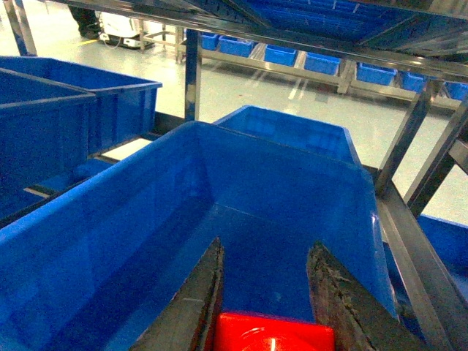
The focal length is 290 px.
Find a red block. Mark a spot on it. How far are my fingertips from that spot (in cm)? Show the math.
Where the fingertips would meet: at (264, 248), depth ≈ 10.1 cm
Red block: at (274, 333), depth ≈ 6.8 cm
Ahead = object depth - fingertip depth = 6.8 - 10.1 = -3.3 cm
Right of the fingertips ≈ -0.1 cm
Down from the fingertips ≈ 1.2 cm
Straight-line distance = √(ahead² + right² + down²) = √((-3.3)² + (-0.1)² + 1.2²) = 3.5 cm
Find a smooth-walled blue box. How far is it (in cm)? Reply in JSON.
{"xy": [147, 234], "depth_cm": 47.9}
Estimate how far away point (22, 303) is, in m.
0.27
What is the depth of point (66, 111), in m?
0.63
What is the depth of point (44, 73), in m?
1.06
